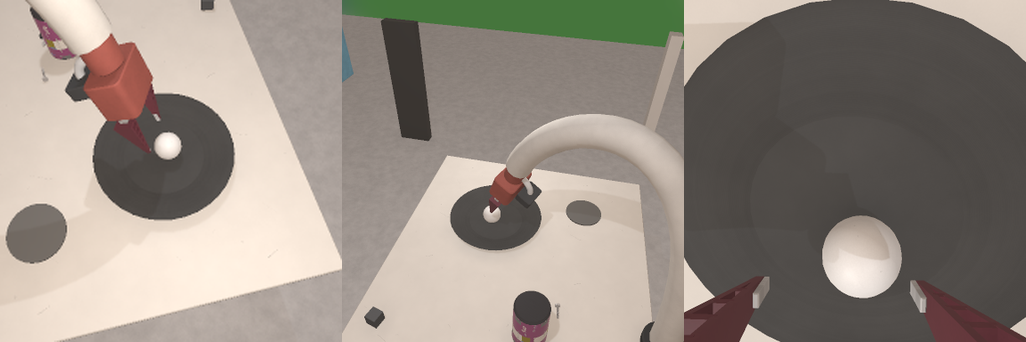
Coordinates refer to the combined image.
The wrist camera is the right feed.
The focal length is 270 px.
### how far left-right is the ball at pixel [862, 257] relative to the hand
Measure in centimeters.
Right: 1.2 centimeters.

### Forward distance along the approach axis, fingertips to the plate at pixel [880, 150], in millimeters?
Approx. 46 millimeters.

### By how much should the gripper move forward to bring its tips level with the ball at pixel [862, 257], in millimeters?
Approx. 24 millimeters.

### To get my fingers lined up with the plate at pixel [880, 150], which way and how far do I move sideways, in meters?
Right: 0.024 meters.

